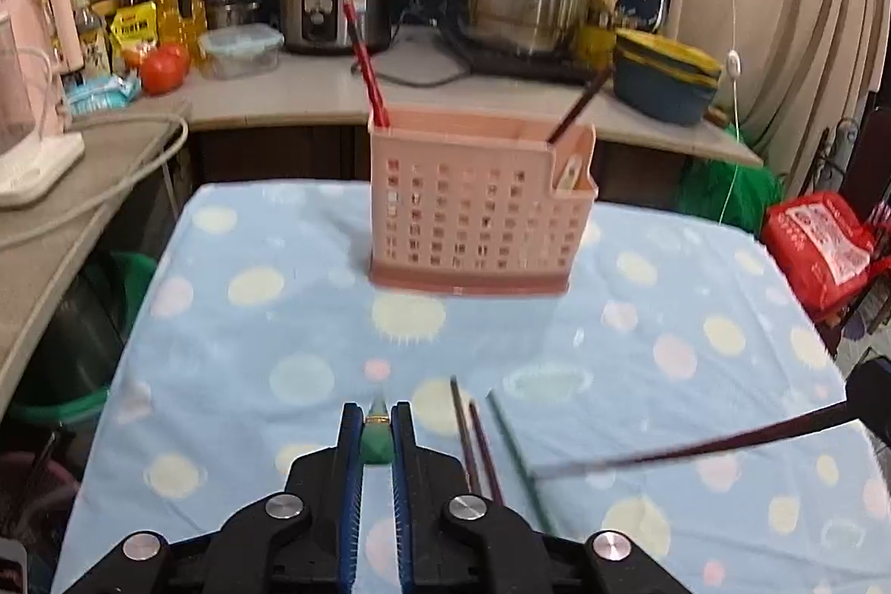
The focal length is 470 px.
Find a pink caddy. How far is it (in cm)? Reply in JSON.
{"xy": [478, 212], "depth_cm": 35.8}
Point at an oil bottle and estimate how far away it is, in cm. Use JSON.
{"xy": [178, 0], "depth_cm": 76.3}
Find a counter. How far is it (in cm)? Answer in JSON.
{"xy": [437, 86], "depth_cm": 74.5}
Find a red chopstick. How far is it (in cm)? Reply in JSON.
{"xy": [367, 67], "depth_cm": 34.4}
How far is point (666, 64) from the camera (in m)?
0.654
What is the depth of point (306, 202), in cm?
52.3
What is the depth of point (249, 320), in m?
0.387
